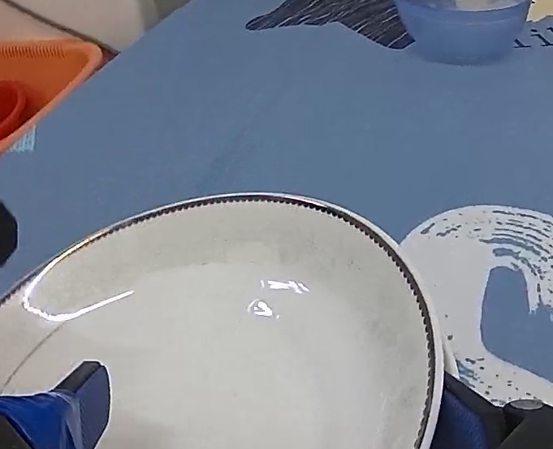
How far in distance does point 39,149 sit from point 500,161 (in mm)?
295

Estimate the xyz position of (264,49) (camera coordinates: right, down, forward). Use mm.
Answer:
(-9, -136, 458)

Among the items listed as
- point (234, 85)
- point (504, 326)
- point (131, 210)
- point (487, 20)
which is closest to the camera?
point (504, 326)

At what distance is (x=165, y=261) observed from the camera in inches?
7.27

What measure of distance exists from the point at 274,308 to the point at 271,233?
0.072 ft

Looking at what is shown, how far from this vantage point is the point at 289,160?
0.334 meters

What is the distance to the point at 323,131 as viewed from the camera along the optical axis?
35.3cm

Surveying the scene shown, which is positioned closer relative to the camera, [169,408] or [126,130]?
[169,408]

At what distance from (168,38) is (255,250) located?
392mm

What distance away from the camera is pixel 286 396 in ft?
0.480

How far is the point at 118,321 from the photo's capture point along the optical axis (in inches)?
7.05

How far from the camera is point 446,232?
0.272 metres

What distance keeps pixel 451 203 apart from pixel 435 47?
16.0 cm

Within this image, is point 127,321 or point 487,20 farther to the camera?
point 487,20

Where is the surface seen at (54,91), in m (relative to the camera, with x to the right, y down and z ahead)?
(-0.305, -0.183, 0.780)

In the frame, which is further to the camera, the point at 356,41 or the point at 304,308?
the point at 356,41

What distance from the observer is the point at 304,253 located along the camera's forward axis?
165 millimetres

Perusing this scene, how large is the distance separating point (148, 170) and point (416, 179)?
0.154 m

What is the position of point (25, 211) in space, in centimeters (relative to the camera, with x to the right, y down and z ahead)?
(-14.8, -0.8, 33.7)

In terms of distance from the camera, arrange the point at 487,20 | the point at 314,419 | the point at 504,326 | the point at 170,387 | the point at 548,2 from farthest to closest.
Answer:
the point at 548,2, the point at 487,20, the point at 504,326, the point at 170,387, the point at 314,419

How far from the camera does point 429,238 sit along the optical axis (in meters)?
0.271

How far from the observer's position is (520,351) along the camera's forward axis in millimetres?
215

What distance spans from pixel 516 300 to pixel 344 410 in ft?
0.429
